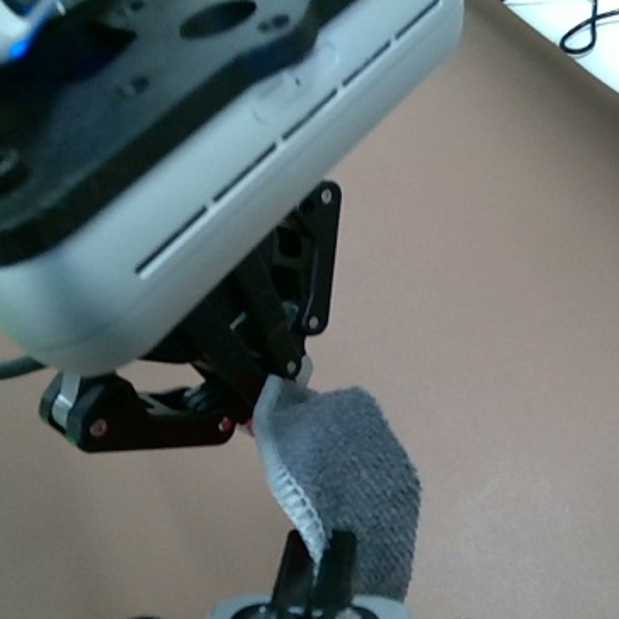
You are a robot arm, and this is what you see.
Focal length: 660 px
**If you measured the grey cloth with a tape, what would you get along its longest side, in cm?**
About 6.2 cm.

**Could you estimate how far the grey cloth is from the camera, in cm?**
About 16.0 cm.

